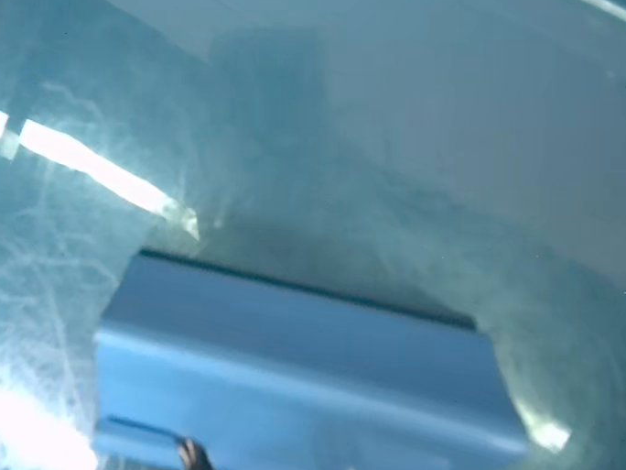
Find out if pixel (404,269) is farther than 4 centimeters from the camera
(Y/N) Y
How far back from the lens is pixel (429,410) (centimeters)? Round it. 8 centimeters
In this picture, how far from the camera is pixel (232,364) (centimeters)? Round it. 8 centimeters
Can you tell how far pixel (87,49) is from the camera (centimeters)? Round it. 8 centimeters
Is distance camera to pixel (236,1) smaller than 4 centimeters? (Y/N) N
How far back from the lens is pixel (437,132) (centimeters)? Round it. 9 centimeters
